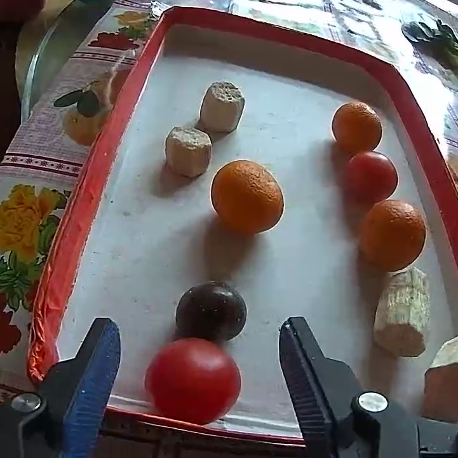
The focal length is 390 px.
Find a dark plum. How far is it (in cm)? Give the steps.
Location: (210, 312)
Opposite edges: (176, 308), (246, 316)
Size in pixels = sqrt((246 - 176)^2 + (316 - 308)^2) = 70 px
True size: about 2.7 cm
Distance = focal length * true size / size in pixels = 390 * 2.7 / 70 = 15.0 cm
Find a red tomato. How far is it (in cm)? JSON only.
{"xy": [193, 381], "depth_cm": 11.9}
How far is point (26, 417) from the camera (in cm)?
6.9
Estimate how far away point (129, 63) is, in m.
0.279
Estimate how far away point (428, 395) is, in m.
0.141
